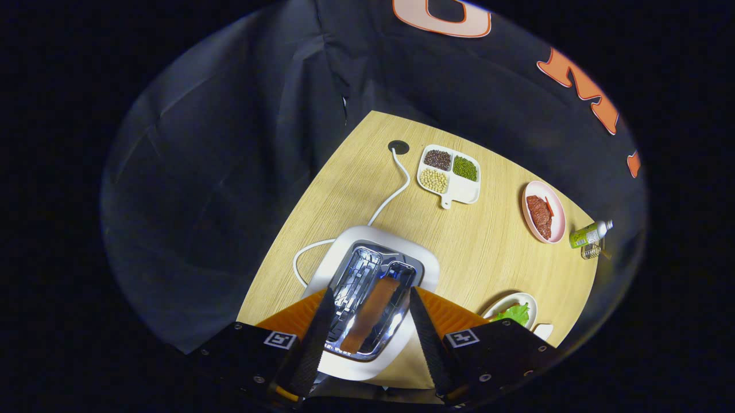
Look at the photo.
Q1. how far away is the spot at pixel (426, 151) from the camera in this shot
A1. 0.439 m

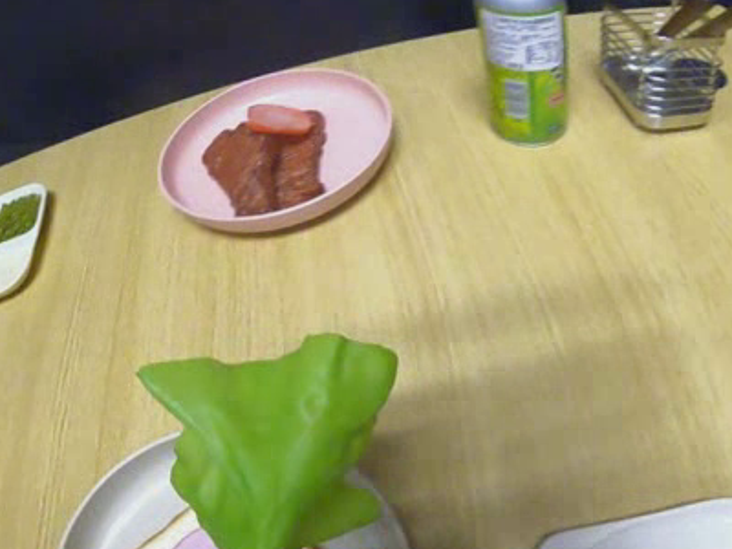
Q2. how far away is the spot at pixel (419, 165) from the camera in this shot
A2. 0.463 m

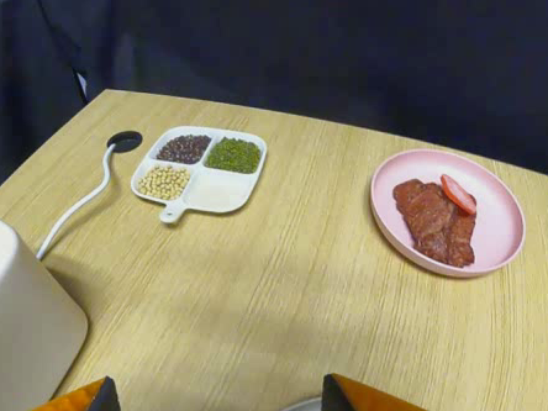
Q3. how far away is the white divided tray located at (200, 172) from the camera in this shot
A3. 0.498 m

